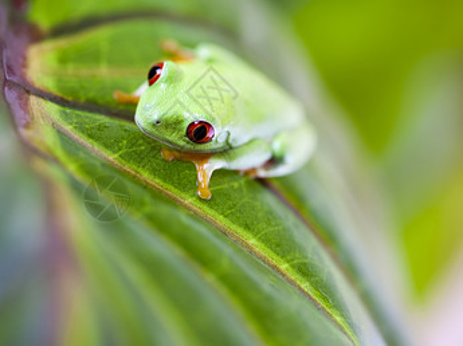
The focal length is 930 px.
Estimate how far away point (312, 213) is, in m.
0.190
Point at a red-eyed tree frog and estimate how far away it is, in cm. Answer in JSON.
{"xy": [222, 116], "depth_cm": 19.0}
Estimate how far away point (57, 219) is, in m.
0.145
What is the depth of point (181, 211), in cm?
16.1
